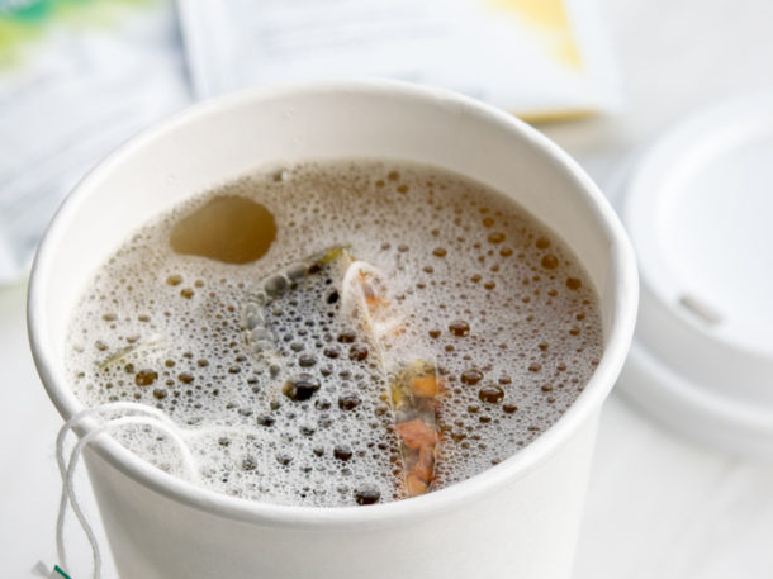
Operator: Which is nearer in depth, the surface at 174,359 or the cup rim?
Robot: the cup rim
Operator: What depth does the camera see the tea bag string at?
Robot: 12.1 inches
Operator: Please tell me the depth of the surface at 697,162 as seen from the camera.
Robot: 20.3 inches
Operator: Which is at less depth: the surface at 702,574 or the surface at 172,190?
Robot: the surface at 172,190
